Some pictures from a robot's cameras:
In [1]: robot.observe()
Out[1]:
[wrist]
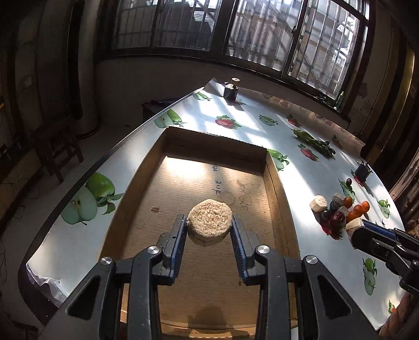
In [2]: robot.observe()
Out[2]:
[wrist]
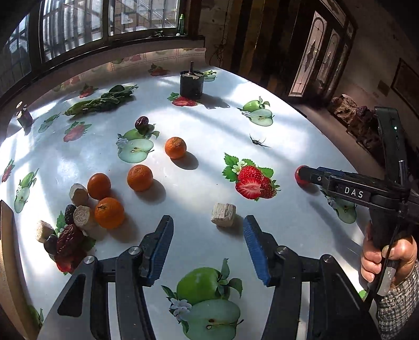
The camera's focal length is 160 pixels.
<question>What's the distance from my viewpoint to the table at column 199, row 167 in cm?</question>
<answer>23cm.</answer>
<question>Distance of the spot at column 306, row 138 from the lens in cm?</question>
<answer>28cm.</answer>
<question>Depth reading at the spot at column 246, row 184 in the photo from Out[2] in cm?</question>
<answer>22cm.</answer>
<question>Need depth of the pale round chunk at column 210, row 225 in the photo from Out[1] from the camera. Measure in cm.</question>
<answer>10cm.</answer>
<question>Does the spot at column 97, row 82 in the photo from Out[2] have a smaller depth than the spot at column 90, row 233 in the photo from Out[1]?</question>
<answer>No.</answer>
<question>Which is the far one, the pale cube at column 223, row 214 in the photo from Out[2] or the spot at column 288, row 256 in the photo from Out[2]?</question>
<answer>The pale cube at column 223, row 214 in the photo from Out[2].</answer>
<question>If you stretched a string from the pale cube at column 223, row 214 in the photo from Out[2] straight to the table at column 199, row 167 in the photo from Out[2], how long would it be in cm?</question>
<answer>9cm.</answer>
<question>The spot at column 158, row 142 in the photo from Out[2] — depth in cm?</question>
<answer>25cm.</answer>
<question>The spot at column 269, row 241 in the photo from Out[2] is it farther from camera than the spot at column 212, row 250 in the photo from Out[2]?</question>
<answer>No.</answer>
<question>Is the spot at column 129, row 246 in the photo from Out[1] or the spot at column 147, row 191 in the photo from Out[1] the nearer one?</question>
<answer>The spot at column 129, row 246 in the photo from Out[1].</answer>
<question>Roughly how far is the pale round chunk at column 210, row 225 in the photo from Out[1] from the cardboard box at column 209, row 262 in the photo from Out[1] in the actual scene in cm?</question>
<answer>9cm.</answer>
